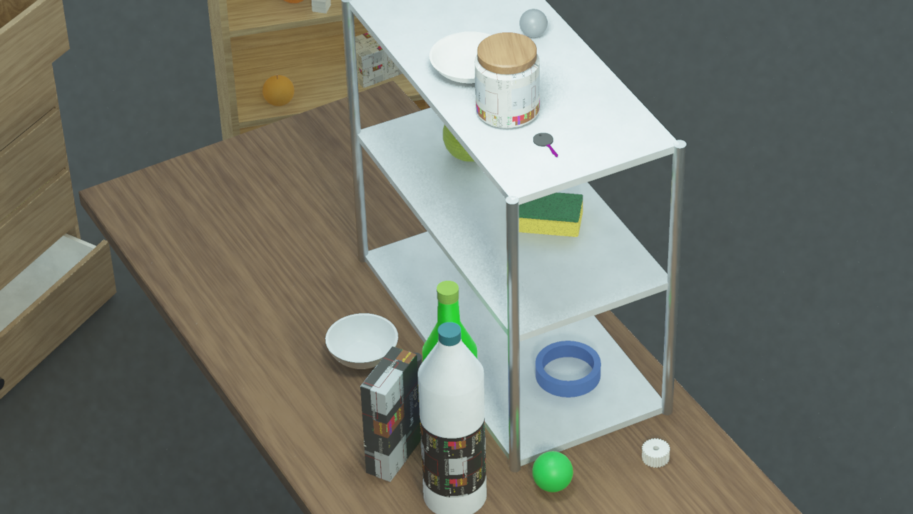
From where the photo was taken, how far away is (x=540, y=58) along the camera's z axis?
3277 mm

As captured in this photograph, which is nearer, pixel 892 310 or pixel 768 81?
pixel 892 310

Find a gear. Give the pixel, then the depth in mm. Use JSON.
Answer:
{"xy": [655, 452], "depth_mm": 3349}

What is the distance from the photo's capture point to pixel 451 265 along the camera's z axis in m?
3.679

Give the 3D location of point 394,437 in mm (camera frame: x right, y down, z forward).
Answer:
(-86, 252, 3311)

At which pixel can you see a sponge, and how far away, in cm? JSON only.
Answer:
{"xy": [552, 215], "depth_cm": 334.0}

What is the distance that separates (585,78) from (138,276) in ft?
2.839

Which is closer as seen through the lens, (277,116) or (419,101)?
(277,116)

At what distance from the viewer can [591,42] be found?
5.240m

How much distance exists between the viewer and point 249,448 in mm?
4302

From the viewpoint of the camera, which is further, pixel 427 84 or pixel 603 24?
pixel 603 24

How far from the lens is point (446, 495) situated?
10.702ft

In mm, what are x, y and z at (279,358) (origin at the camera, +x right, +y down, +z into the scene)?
(-263, 151, 3545)

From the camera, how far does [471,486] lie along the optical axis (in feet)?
10.695

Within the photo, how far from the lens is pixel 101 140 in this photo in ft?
16.434

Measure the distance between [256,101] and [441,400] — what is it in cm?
168.8

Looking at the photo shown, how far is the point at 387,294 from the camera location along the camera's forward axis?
364.9 cm

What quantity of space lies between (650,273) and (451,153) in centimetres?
37.0

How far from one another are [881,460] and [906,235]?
63.8cm
